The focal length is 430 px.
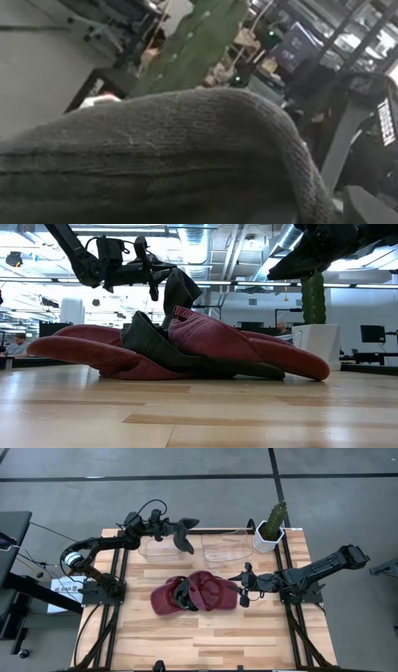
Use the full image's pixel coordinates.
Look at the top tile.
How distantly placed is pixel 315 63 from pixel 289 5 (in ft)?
4.762

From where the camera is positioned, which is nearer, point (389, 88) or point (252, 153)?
point (252, 153)

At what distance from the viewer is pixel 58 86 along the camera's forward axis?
3.260 meters

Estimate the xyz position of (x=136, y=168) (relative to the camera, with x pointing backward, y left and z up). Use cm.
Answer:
(-11.3, 1.5, -1.4)

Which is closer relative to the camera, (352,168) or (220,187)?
(220,187)

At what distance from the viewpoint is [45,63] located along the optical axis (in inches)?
138.06

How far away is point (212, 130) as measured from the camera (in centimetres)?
11.1

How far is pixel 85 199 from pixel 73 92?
3.369 metres

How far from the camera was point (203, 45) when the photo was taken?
1.743ft

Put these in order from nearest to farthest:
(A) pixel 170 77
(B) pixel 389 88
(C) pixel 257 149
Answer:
(C) pixel 257 149
(A) pixel 170 77
(B) pixel 389 88

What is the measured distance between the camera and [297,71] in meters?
3.419

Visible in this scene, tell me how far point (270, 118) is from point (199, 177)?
0.078ft

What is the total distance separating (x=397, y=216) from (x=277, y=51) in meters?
3.456

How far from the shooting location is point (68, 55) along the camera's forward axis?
400.1 centimetres

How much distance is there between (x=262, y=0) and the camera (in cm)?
459.2

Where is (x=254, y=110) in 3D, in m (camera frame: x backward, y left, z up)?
(-0.107, -0.014, 0.000)

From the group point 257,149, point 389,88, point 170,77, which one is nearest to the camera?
point 257,149

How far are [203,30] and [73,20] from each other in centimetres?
460.0

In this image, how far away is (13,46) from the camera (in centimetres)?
342.0

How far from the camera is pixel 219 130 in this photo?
0.110m

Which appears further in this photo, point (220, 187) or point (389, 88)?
point (389, 88)

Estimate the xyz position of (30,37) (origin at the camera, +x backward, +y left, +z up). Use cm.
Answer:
(-379.5, 133.1, 59.9)
